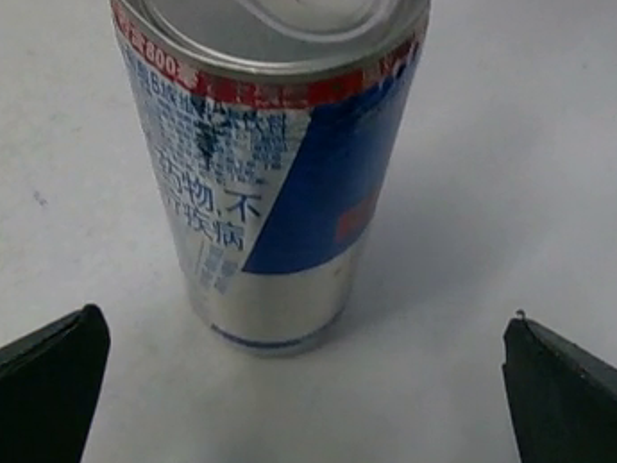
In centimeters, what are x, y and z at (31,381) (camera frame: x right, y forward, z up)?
(-4.5, 11.5, -2.5)

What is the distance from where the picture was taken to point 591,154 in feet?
0.85

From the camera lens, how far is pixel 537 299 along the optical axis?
0.762 feet

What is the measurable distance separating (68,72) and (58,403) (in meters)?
0.17

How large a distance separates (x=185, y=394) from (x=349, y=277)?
0.06 m

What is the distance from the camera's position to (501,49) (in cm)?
27.8

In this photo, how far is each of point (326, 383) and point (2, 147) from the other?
138 millimetres

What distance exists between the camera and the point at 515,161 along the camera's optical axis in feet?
0.84

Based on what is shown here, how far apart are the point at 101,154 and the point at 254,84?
0.509 feet

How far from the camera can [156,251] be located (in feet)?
0.76

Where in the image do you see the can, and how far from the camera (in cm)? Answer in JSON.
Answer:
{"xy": [270, 101], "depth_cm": 10.8}

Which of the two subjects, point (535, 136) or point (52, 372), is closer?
point (52, 372)

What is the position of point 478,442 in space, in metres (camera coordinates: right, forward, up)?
(0.052, 0.210, -0.064)

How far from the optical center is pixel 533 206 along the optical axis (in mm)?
248

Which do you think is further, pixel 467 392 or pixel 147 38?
pixel 467 392

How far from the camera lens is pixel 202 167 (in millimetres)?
129

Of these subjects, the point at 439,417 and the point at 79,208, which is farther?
the point at 79,208

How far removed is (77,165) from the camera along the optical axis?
244mm
